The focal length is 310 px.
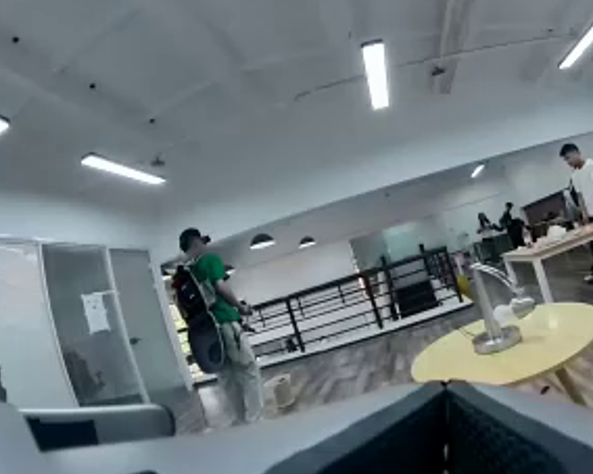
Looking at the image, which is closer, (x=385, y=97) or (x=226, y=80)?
(x=385, y=97)

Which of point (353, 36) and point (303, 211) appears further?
point (303, 211)

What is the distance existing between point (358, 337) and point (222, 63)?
4.050 m

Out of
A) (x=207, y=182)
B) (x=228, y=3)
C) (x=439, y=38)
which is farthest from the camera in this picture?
(x=207, y=182)

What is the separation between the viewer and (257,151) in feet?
16.772

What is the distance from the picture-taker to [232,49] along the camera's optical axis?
3.503 meters

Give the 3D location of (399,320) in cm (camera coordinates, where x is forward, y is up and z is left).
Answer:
(468.5, -132.8, -152.7)

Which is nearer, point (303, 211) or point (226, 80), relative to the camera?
point (226, 80)

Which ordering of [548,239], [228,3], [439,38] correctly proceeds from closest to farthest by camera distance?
[548,239], [228,3], [439,38]

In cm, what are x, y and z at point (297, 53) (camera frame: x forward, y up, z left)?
(361.2, 215.9, 12.4)

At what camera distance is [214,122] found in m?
4.854

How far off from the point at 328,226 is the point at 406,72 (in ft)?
9.372

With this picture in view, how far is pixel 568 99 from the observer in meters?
3.498

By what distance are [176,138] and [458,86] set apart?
4.402 metres

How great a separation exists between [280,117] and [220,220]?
1832 millimetres

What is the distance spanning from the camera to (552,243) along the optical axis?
1.982 meters

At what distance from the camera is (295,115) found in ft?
16.040

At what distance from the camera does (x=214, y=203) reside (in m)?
5.367

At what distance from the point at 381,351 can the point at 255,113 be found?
12.157 ft

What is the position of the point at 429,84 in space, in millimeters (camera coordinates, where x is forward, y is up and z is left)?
(4196, 2355, -1831)

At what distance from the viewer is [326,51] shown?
358.9 centimetres

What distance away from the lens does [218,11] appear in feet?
9.704

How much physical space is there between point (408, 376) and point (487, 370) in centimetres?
215.6
